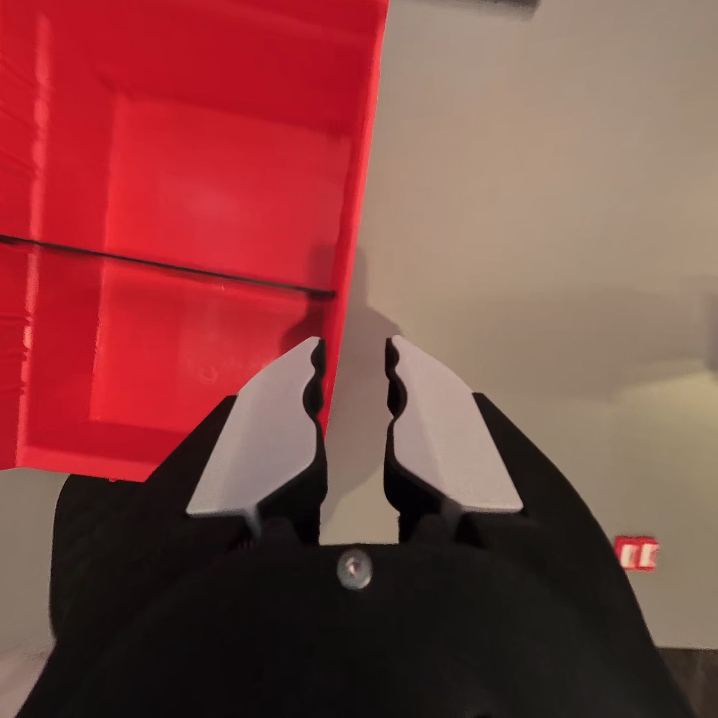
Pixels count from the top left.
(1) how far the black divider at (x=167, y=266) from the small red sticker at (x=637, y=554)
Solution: Straight line: 533 millimeters.
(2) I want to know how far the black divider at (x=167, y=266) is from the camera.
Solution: 227 millimeters, roughly.
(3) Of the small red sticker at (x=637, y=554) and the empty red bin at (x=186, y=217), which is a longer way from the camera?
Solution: The small red sticker lies farther out.
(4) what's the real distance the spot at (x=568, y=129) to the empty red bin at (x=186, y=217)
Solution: About 327 millimeters apart.
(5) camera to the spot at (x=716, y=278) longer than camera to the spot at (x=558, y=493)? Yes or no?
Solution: Yes.
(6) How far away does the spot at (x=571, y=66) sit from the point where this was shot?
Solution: 249 millimeters, roughly.
